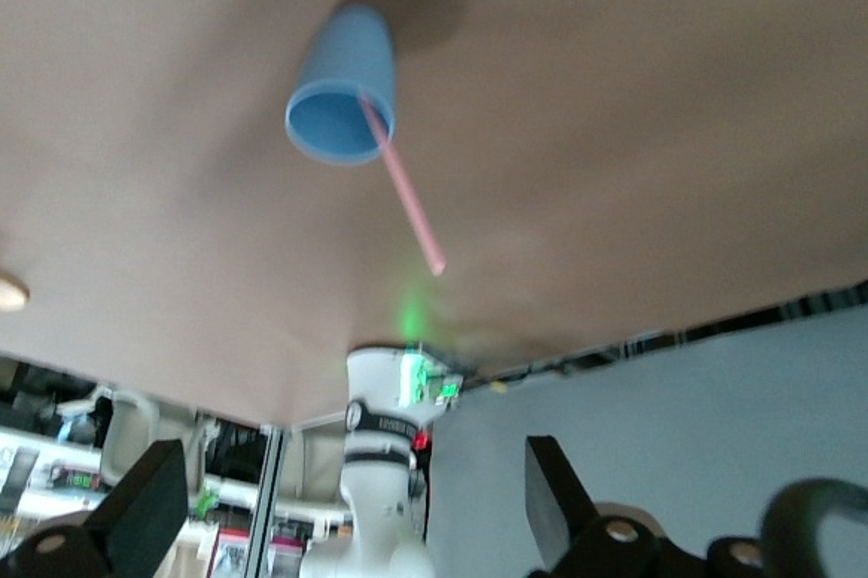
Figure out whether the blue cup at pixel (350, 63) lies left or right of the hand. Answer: Left.
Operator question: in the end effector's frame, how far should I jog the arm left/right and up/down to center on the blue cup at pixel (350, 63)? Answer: It's 0.018 metres to the left and 0.150 metres up in the gripper's frame.
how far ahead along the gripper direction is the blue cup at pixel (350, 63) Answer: 0.259 metres from the fingertips.
